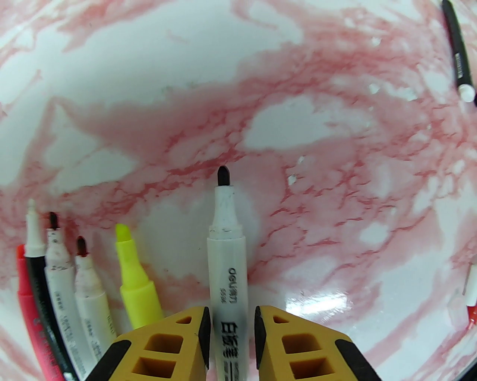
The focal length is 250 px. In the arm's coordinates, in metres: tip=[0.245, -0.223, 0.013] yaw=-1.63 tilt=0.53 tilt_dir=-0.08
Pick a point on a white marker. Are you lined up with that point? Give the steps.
White marker: pixel (228, 261)
Going straight down, the gripper lands at: (218, 307)
Error right in the picture ≈ 0.004 m
Error up in the picture ≈ 0.020 m
Picture right, in the arm's axes = (cos(yaw), sin(yaw)) = (cos(-1.63), sin(-1.63)) = (-0.059, -0.998)
Picture up, in the arm's axes = (-sin(yaw), cos(yaw)) = (0.998, -0.059)
Move = error right · picture right + error up · picture up = 0.004 · (-0.059, -0.998) + 0.020 · (0.998, -0.059) = (0.020, -0.005) m
Goal = tip + move = (0.245, -0.223) + (0.020, -0.005) = (0.265, -0.228) m
Length of the move = √(0.020² + (-0.005)²) = 0.021 m
Lined up (within 0.02 m)? 0.021 ≥ 0.02, so no
